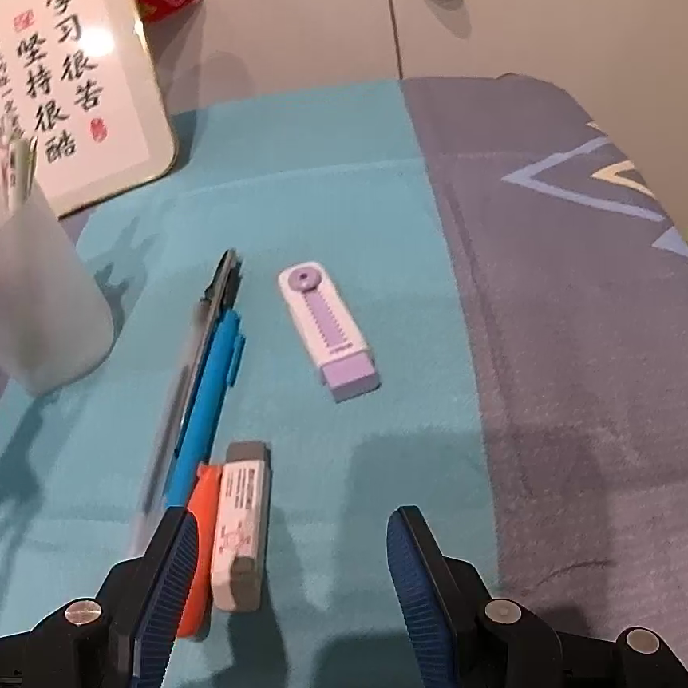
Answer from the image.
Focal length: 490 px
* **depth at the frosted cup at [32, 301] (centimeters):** 20.3
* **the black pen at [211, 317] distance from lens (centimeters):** 23.8
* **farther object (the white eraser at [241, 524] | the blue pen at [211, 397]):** blue pen
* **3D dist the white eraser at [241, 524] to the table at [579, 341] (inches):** 6.4
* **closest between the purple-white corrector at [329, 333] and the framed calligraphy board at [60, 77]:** purple-white corrector
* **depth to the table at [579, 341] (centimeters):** 19.3
